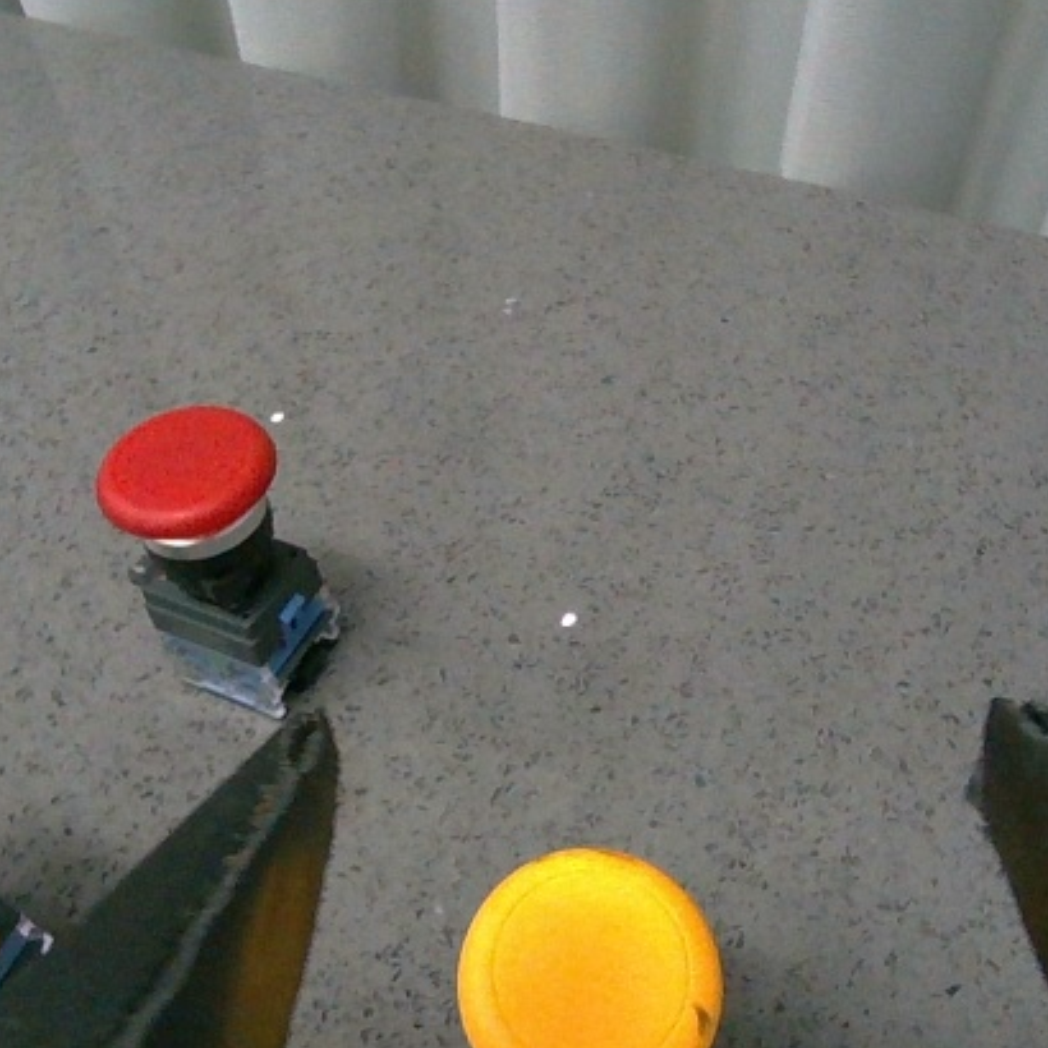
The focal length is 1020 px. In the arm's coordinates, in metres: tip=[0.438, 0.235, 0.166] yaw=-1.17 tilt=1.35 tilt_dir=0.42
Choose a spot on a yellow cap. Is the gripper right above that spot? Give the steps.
Yellow cap: pixel (589, 982)
Going straight down, the gripper lands at: (611, 998)
Gap right in the picture ~ -0.003 m
Gap up in the picture ~ 0.002 m
Picture right, in the arm's axes = (cos(yaw), sin(yaw)) = (cos(-1.17), sin(-1.17)) = (0.390, -0.921)
Picture up, in the arm's axes = (-sin(yaw), cos(yaw)) = (0.921, 0.390)
Move = gap right * picture right + gap up * picture up = -0.003 * (0.390, -0.921) + 0.002 * (0.921, 0.390) = (0.001, 0.004) m
New position = tip + move = (0.438, 0.235) + (0.001, 0.004) = (0.439, 0.239) m
Distance to move = sqrt(0.001**2 + 0.004**2) = 0.004 m
Lined up (within 0.02 m)? 0.004 < 0.02, so yes
